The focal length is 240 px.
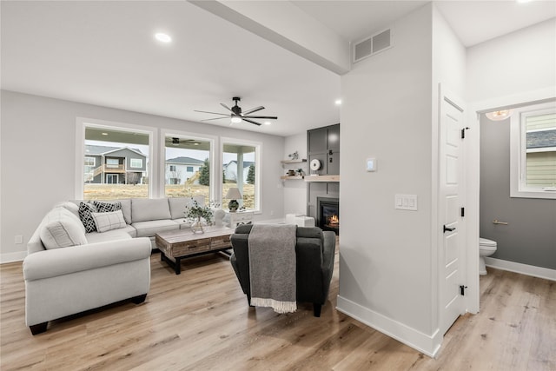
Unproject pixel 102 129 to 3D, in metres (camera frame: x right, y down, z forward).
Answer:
(-3.46, -1.11, 4.77)

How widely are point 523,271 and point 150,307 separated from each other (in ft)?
15.9

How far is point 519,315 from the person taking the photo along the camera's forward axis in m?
2.34

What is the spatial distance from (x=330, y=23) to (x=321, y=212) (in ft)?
16.0

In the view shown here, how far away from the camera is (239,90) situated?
3.81 metres

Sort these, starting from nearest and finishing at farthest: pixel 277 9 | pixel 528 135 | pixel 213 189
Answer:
pixel 277 9, pixel 528 135, pixel 213 189

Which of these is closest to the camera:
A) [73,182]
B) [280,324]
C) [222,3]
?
[222,3]

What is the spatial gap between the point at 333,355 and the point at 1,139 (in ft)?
18.1

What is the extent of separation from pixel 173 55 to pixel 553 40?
3516 mm

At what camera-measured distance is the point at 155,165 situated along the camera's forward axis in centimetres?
524

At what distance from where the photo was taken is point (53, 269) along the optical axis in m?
2.09

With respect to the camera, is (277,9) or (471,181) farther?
(471,181)

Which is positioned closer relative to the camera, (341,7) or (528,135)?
(341,7)

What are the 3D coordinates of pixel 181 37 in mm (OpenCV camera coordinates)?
(-966, -1474, 2422)

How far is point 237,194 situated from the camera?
18.4ft

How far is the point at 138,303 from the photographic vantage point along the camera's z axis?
258 cm

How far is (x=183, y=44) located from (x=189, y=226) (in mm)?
3044

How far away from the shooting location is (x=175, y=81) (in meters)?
3.45

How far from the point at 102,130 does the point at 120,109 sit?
56 centimetres

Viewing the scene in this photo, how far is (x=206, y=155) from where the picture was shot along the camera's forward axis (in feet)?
20.0

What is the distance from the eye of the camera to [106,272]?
7.73ft

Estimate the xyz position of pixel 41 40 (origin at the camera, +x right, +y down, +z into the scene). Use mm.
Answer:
(-2408, -1476, 2469)

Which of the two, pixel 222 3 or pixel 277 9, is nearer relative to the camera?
pixel 222 3
